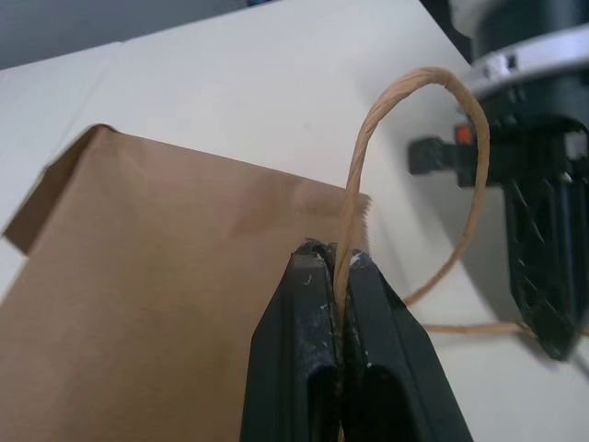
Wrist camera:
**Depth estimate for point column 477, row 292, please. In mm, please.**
~167 mm

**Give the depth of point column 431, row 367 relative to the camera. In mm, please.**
~59 mm

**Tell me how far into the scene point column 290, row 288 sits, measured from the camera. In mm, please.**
~70 mm

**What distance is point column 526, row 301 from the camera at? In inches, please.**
~6 in

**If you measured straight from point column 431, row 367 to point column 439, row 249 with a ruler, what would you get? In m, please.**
~0.14 m

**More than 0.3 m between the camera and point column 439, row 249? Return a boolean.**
false

